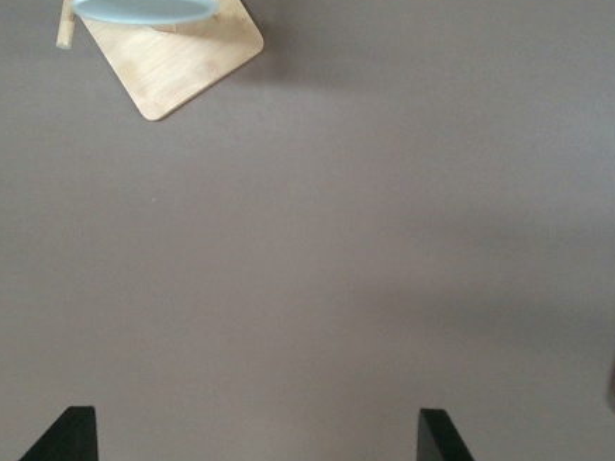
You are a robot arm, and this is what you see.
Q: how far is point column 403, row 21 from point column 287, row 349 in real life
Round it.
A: Approximately 39 centimetres.
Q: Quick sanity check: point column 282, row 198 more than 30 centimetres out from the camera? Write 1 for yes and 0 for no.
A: 1
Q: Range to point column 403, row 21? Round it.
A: About 59 centimetres.
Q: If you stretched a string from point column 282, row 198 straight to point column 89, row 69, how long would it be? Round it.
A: Best guess: 27 centimetres.
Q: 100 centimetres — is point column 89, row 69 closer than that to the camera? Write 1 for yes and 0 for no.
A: 1
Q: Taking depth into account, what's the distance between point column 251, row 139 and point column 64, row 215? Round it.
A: Just about 25 centimetres.
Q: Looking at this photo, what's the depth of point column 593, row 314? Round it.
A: Estimated at 62 centimetres.
